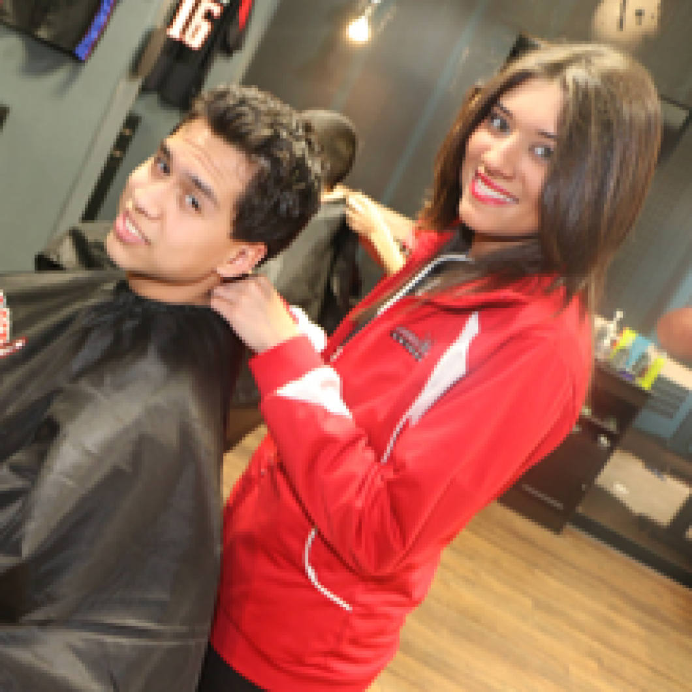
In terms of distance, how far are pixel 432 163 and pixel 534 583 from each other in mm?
2578

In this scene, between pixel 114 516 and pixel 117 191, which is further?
pixel 117 191

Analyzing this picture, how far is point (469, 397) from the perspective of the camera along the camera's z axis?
0.91 metres

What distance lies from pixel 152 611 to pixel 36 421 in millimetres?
373

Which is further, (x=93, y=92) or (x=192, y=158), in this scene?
(x=93, y=92)

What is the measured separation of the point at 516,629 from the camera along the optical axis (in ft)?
11.2

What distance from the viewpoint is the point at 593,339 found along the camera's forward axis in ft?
3.51

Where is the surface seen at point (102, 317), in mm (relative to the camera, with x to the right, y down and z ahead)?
(-449, -52, 1321)

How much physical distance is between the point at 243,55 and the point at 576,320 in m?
3.79

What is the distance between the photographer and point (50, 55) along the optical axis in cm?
317

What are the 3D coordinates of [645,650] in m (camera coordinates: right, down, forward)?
(1.58, 1.61, 3.78)

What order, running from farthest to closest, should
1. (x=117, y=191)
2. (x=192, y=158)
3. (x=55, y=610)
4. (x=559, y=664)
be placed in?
(x=117, y=191) > (x=559, y=664) > (x=192, y=158) > (x=55, y=610)

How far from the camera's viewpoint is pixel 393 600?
111 cm

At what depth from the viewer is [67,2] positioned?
299 cm

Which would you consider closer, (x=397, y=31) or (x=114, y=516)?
(x=114, y=516)

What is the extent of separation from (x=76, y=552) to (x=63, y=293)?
63 centimetres

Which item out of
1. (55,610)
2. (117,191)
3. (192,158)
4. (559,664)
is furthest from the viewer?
(117,191)

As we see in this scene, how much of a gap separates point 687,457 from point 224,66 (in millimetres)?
3889

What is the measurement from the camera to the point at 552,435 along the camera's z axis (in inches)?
40.1

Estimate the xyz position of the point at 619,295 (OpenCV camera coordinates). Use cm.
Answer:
(180, -33, 471)

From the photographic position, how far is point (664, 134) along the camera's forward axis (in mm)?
4309

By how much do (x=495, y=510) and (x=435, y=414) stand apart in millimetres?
4072

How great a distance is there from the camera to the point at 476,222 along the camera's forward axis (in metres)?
1.09
